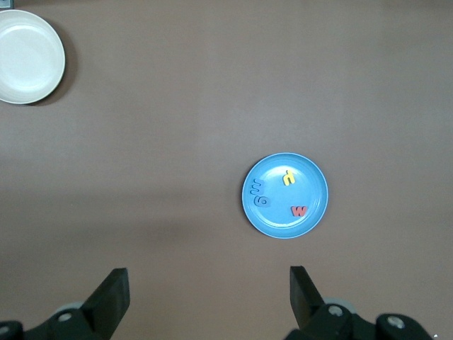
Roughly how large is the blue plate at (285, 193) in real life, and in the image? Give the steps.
Real size: about 19.7 cm
Opposite edges: (242, 195), (328, 195)
Apparent size = 328 - 242 = 86 px
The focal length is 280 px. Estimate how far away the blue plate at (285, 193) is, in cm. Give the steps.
Depth = focal length * real size / apparent size = 280 * 19.7 / 86 = 64.1 cm
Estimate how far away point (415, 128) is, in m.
0.643
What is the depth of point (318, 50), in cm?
62.6
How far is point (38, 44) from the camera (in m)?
0.605
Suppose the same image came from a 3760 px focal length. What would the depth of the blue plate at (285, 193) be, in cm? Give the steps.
Depth = focal length * real size / apparent size = 3760 * 19.7 / 86 = 861.3 cm
